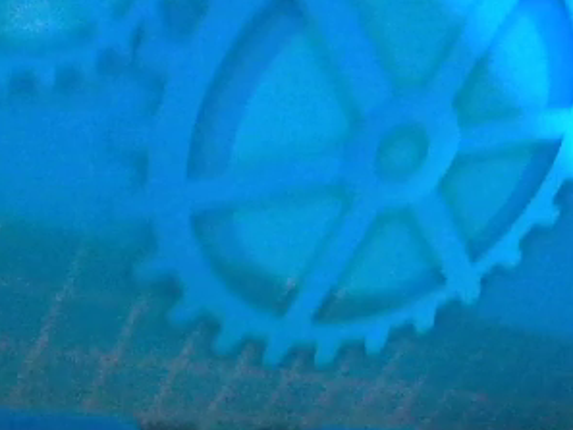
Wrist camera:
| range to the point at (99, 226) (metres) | 0.340 |
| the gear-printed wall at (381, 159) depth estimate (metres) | 0.385 |
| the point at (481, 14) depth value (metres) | 0.358 |
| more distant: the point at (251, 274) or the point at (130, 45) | point at (251, 274) |
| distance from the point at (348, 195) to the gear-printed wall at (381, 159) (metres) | 0.025 |
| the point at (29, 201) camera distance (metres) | 0.321 |
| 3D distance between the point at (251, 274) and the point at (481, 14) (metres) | 0.171 |
